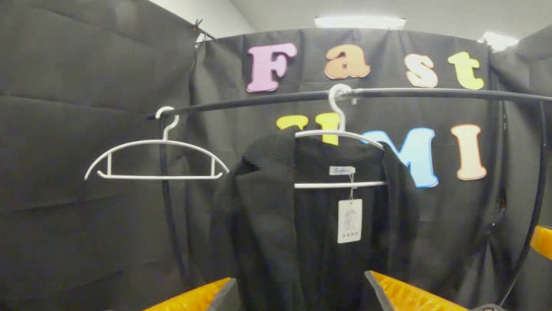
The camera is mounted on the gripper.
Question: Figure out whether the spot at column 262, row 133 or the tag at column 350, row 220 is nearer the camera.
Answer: Comparing the tag at column 350, row 220 with the spot at column 262, row 133, the nearer to the camera is the tag at column 350, row 220.

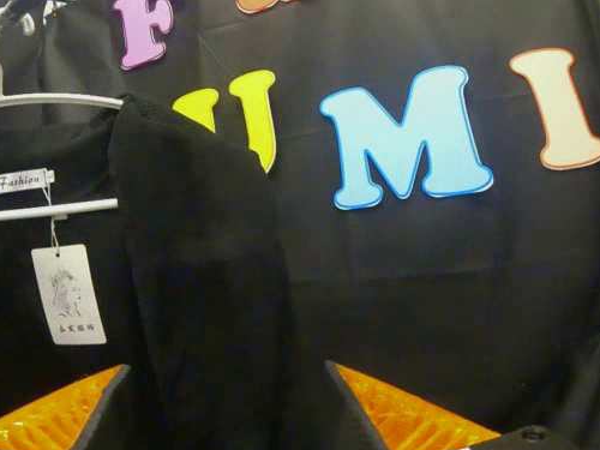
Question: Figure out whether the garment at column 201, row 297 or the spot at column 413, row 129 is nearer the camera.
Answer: Comparing the spot at column 413, row 129 with the garment at column 201, row 297, the nearer to the camera is the garment at column 201, row 297.

